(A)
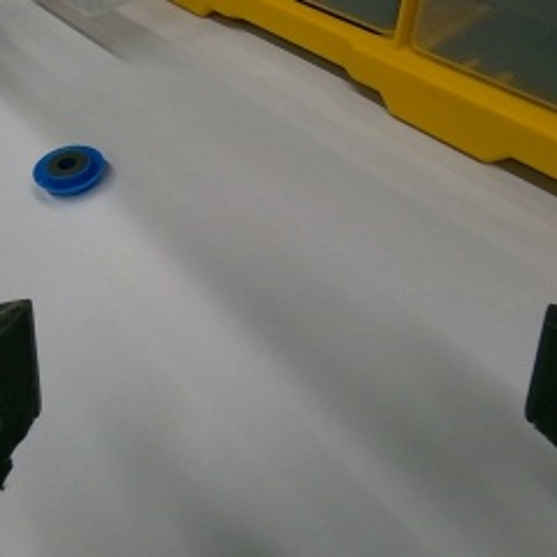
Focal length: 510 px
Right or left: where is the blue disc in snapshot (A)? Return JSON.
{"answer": "left"}
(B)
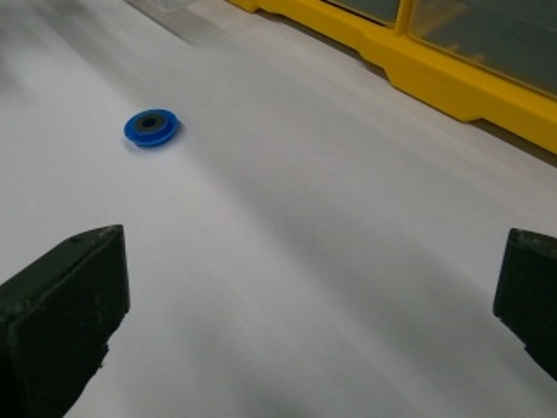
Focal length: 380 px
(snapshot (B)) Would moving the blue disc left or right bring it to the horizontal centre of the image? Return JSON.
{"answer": "right"}
